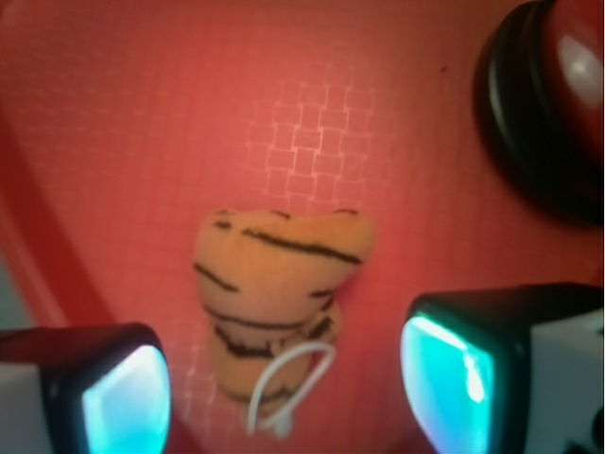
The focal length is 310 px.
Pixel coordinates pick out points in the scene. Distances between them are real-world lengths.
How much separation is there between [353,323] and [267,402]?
0.042 m

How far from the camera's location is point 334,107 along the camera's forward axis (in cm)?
11.1

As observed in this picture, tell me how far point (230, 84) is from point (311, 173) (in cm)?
4.7

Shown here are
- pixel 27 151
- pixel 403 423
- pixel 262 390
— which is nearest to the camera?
pixel 262 390

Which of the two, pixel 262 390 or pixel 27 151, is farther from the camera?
pixel 27 151

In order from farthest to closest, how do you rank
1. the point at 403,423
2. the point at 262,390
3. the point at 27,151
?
the point at 27,151
the point at 403,423
the point at 262,390

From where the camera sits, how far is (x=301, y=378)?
75 millimetres

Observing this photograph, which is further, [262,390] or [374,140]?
[374,140]

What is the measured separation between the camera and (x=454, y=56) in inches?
4.27

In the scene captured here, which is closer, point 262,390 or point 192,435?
point 262,390

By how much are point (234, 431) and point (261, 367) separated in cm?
5.0

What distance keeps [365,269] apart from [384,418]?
1.96 inches

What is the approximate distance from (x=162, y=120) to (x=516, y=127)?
122mm

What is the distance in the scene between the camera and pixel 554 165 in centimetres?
8.5

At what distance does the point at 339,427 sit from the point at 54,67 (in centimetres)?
18.3

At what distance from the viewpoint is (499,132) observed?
0.098m

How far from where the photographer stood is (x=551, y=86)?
7.7 centimetres

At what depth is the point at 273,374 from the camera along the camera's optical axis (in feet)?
0.237

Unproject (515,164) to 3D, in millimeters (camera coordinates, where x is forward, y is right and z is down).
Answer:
(99, 76, -22)

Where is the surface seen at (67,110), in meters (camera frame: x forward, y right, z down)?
(0.122, -0.091, -0.050)

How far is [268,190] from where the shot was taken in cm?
11.1

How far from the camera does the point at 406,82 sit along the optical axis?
4.31 inches

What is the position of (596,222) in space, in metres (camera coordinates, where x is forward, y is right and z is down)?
(0.088, 0.097, -0.003)
